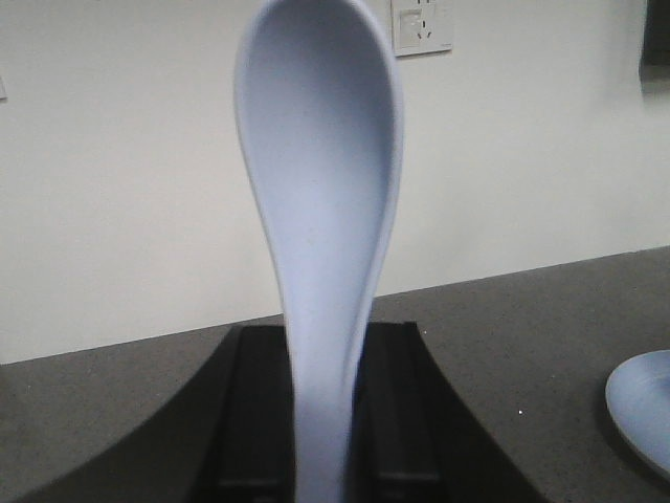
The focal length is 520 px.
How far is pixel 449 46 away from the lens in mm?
713

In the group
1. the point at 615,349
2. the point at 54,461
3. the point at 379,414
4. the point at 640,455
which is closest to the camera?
the point at 379,414

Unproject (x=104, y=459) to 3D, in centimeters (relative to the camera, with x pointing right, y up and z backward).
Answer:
(-2.8, -3.0, -6.8)

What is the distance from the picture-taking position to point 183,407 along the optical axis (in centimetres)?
8.2

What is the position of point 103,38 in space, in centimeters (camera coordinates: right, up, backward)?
(-26.2, 23.1, -62.9)

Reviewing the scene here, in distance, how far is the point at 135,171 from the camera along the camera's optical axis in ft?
2.250

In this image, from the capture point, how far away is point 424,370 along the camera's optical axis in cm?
9.8

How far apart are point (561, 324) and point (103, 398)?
1.978 feet

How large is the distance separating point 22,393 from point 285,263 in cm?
69.7

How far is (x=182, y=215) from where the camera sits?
0.717 metres

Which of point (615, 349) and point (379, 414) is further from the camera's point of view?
point (615, 349)

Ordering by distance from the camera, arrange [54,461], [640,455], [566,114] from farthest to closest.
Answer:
[566,114]
[54,461]
[640,455]

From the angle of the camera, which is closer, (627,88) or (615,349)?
(615,349)

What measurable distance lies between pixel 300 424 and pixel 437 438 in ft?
0.090

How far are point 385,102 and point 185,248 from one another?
0.660 m

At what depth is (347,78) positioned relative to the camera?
11.5 centimetres

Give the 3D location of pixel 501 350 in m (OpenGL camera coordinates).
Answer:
(0.231, -0.154, -0.664)

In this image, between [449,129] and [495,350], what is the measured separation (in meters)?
0.315

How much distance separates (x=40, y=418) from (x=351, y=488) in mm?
650

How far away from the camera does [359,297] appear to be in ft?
0.375

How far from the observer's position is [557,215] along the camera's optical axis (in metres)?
0.840

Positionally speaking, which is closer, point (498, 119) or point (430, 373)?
point (430, 373)

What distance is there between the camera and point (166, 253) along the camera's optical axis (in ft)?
2.395
